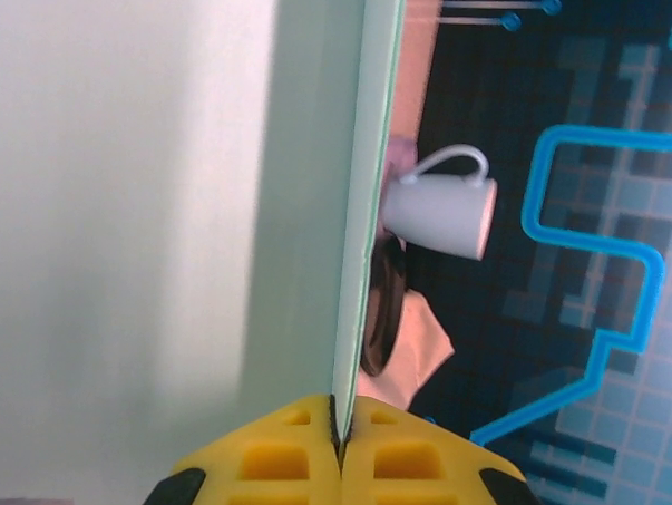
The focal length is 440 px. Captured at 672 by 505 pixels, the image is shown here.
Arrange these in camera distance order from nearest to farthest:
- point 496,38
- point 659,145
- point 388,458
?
1. point 388,458
2. point 659,145
3. point 496,38

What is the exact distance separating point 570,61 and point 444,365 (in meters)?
0.38

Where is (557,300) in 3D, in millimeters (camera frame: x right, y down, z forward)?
(258, 56, 504)

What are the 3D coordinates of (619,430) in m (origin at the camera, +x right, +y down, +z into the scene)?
(0.322, 0.203, 0.489)

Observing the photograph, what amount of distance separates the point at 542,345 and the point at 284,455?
1.695ft

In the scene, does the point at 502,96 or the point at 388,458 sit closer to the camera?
the point at 388,458

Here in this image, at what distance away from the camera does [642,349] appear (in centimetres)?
47.7

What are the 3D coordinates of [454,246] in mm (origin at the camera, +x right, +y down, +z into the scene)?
(118, -5, 438)

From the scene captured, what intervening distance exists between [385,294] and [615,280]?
0.843 ft

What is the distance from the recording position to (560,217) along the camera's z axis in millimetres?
498

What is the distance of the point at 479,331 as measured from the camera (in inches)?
21.19

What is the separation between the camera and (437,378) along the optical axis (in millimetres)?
561

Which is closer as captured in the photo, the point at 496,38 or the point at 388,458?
the point at 388,458

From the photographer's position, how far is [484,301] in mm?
534

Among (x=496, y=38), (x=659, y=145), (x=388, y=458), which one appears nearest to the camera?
(x=388, y=458)

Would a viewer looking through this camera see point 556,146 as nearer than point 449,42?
Yes

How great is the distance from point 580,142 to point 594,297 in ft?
0.57

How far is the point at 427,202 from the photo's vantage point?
43.7 cm

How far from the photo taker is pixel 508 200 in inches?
20.35

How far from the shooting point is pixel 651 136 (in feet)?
1.52

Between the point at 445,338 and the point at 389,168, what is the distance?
0.743 ft

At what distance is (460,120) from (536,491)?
46.1 centimetres

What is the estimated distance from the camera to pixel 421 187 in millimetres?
444
